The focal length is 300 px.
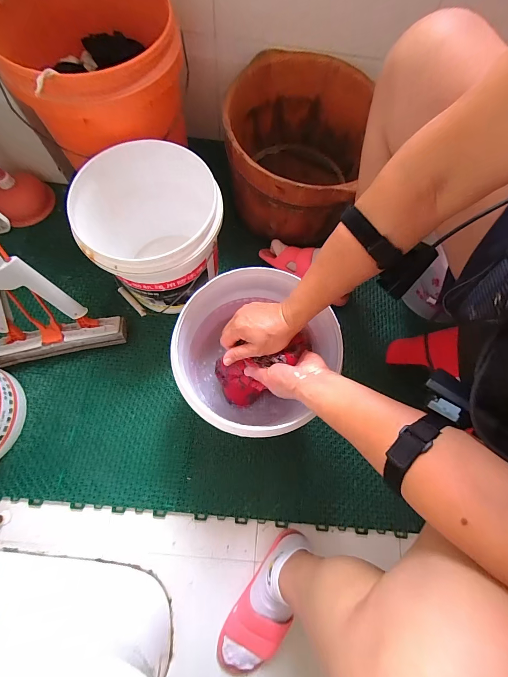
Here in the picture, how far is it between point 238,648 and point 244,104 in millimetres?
1061

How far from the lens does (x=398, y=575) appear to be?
0.253 meters

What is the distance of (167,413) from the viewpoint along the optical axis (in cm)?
66.5

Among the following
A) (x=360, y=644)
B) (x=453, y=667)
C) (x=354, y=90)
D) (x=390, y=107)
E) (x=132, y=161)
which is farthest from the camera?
(x=354, y=90)

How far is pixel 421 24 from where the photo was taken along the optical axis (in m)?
0.337

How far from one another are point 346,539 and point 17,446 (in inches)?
27.92

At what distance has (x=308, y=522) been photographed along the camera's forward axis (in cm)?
61.3

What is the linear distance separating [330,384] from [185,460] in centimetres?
41.2

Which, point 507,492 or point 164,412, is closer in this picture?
point 507,492

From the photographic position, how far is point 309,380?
382 mm

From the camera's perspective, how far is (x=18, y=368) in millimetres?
671

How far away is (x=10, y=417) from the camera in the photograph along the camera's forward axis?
59.5cm

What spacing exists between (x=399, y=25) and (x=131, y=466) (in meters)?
1.421

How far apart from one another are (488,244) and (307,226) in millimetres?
402

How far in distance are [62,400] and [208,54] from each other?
0.831 m

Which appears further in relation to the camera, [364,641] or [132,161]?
[132,161]

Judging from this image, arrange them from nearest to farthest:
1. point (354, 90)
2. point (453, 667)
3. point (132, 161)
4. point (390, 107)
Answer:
point (453, 667), point (390, 107), point (132, 161), point (354, 90)

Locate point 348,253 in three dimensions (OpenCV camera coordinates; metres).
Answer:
(0.107, -0.096, 0.338)

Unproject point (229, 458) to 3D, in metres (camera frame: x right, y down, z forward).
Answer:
(-0.053, 0.260, 0.648)

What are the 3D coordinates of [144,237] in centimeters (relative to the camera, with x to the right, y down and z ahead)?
(-26.4, -24.4, 72.6)

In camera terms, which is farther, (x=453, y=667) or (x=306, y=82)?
(x=306, y=82)

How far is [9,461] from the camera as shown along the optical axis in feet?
2.034

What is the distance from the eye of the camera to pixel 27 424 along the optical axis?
0.643 m
